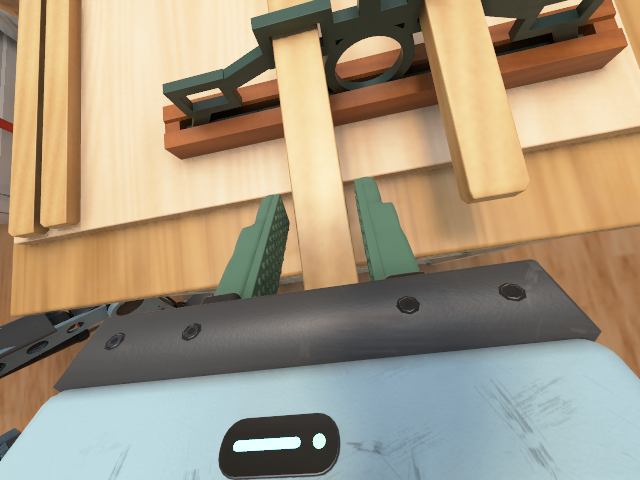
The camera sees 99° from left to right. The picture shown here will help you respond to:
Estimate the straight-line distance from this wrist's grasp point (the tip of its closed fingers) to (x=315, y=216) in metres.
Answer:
0.011

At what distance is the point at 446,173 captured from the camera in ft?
0.748

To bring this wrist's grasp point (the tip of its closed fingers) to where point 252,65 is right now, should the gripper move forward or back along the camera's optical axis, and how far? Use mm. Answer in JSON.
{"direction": "forward", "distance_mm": 29}

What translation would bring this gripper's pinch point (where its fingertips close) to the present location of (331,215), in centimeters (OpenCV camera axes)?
(0.6, 0.8, -0.8)

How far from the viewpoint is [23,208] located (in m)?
0.258

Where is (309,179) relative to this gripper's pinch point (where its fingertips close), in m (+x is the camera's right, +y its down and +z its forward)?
(-0.006, -0.012, -0.003)

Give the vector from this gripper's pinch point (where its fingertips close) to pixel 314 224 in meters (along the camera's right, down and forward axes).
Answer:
(-0.003, 0.013, -0.007)

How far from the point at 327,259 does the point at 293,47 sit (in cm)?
12.6

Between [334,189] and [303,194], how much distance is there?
1.7cm

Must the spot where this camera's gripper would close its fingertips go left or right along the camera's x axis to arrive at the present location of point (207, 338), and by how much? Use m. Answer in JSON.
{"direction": "left", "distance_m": 0.026}

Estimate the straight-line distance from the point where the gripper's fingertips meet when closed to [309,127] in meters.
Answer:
0.042

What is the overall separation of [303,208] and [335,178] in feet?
0.076

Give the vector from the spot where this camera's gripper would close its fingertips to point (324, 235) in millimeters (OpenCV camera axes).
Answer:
(2, 18, -9)

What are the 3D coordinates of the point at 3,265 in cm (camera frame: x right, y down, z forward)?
(-152.7, 12.3, 132.9)

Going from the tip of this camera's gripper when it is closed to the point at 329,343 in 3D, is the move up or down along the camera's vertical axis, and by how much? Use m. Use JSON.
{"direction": "down", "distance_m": 0.042}

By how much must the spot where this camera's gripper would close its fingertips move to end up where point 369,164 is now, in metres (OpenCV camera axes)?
(0.041, -0.041, 0.075)

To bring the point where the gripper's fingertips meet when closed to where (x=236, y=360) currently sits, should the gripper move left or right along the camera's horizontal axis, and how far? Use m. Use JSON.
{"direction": "left", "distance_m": 0.017}

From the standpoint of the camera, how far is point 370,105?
0.702 ft

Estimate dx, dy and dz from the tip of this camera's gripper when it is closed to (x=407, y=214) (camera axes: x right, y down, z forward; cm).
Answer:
(7.2, 0.0, 7.7)

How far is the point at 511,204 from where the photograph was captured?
0.217m
